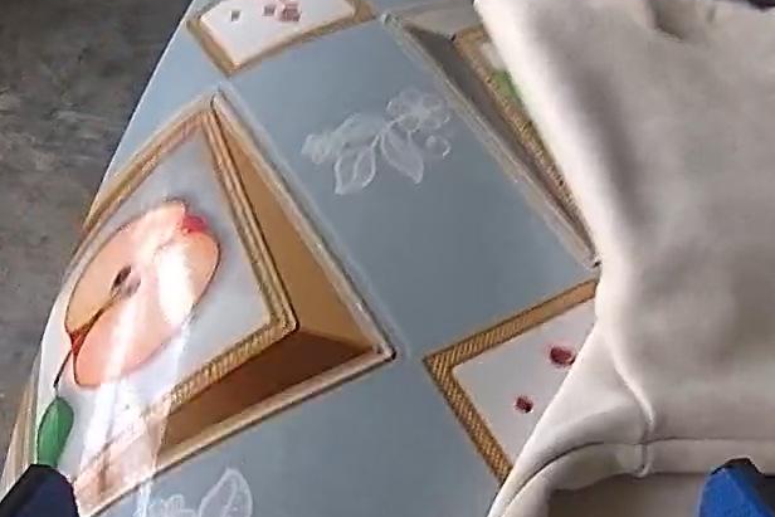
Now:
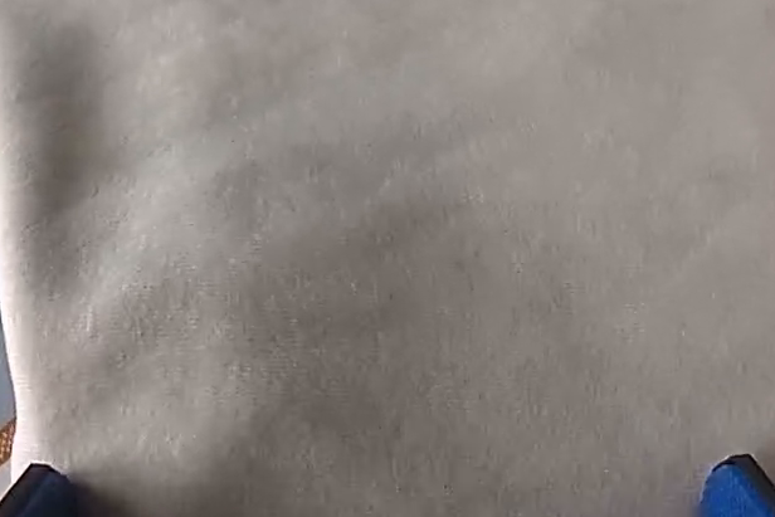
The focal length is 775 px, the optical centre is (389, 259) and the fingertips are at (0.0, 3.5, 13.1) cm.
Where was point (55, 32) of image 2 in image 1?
[589, 71]
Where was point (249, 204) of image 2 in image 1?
[718, 221]
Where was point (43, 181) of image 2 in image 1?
[613, 168]
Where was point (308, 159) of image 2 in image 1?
[738, 207]
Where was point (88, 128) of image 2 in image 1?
[626, 144]
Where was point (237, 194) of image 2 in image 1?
[712, 214]
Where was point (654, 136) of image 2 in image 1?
out of view
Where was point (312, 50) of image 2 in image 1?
[732, 148]
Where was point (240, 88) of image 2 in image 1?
[699, 156]
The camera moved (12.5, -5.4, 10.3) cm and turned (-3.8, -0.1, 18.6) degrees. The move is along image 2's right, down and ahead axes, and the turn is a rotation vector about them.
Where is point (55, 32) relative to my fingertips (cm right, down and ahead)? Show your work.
In image 1: (589, 71)
Lens distortion: too large to triangulate
Depth by eye ≈ 16.5 cm
Right of the camera ≈ -7.8 cm
Down from the camera ≈ -5.3 cm
Offset = (right, down, depth) - fingertips = (-7.8, -5.3, 16.5) - (0.0, 3.5, 13.1) = (-7.8, -8.8, 3.4) cm
Between the fingers? no
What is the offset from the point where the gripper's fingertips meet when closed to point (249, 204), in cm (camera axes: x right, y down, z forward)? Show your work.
In image 1: (718, 221)
Lens distortion: too large to triangulate
Depth by eye ≈ 13.7 cm
Right of the camera = (x - centre x) * depth / focal length = (249 - 389) * 13.7 / 775 = -2.5 cm
Down from the camera = (y - centre y) * depth / focal length = (204 - 259) * 13.7 / 775 = -1.0 cm
Offset = (right, down, depth) - fingertips = (-2.5, -1.0, 13.7) - (0.0, 3.5, 13.1) = (-2.5, -4.5, 0.6) cm
Between the fingers? no
